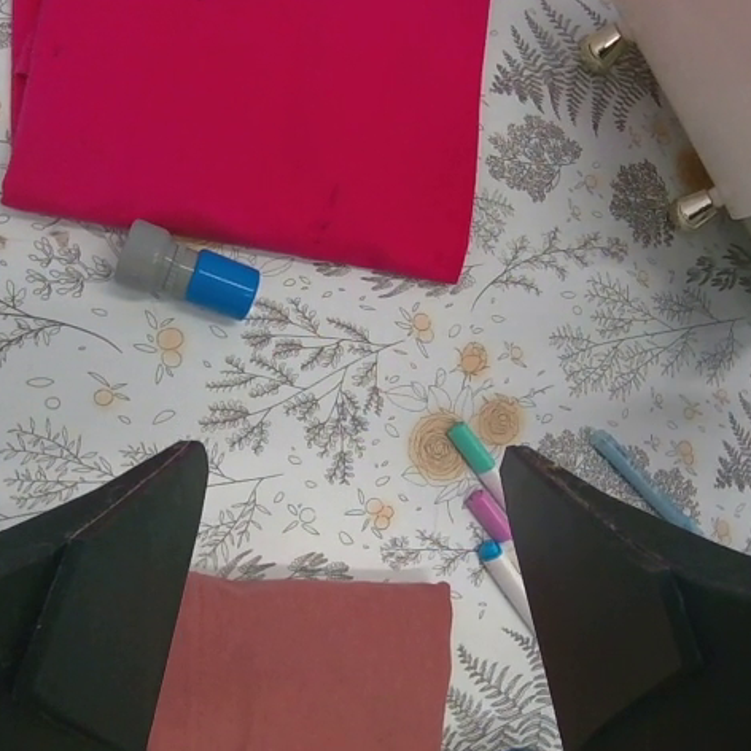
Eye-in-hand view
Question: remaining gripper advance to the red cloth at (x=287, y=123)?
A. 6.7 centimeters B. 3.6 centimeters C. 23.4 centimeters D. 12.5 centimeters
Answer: C.

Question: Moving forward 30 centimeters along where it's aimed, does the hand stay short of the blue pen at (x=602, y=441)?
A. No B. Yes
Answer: A.

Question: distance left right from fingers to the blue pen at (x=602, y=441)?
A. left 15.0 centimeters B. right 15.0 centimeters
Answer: B.

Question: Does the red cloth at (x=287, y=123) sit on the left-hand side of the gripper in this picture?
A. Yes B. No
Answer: A.

